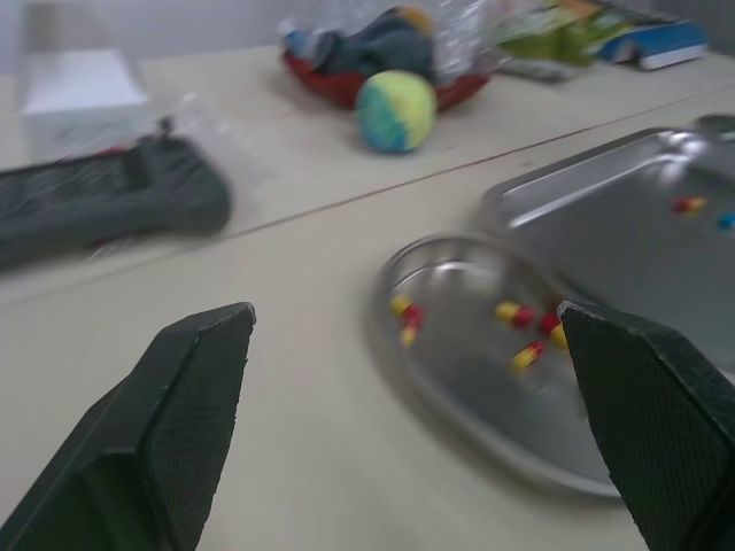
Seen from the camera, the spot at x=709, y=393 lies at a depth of 6.2 centimeters.
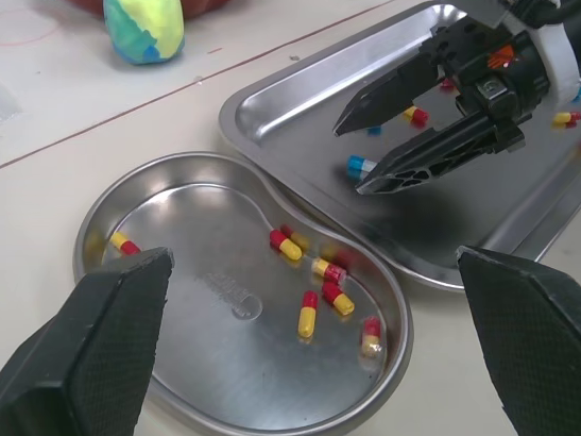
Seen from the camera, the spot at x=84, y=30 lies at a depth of 40.8 centimeters.
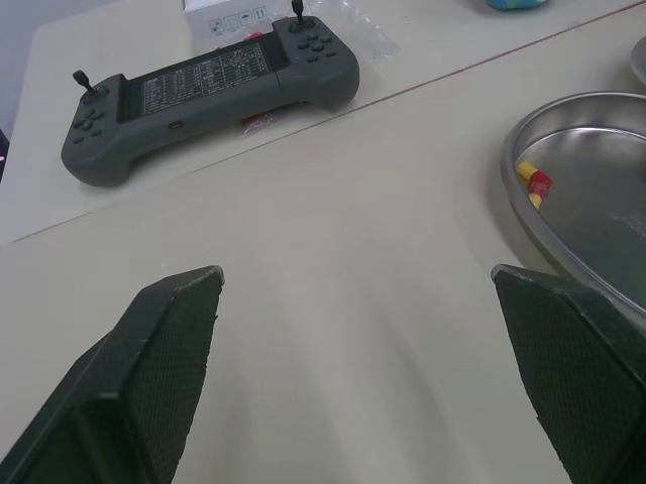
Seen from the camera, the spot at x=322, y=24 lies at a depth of 30.0 centimeters.
